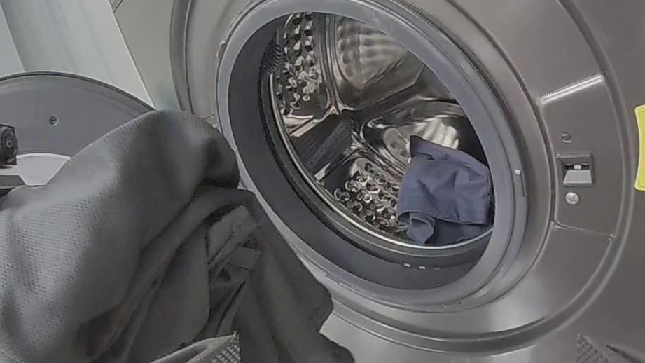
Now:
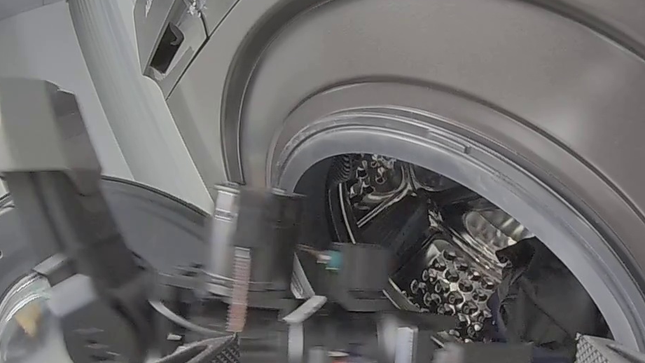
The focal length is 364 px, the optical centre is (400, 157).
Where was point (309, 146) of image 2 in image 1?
[250, 18]
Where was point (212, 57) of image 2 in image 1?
out of view
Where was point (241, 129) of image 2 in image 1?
[190, 20]
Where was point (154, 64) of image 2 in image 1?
out of view
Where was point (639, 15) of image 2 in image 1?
out of view
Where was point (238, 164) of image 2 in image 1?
[183, 57]
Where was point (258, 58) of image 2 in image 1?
out of view
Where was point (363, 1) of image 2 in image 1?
out of view
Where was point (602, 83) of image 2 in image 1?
out of view
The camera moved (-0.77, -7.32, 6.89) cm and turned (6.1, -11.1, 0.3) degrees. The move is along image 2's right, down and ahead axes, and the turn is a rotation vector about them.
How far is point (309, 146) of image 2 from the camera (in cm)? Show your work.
Match in image 1: (250, 18)
Lens distortion: too large to triangulate
Estimated depth: about 22.9 cm
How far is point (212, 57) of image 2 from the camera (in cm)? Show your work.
Match in image 1: out of view, so can't triangulate
Estimated depth: about 25.4 cm
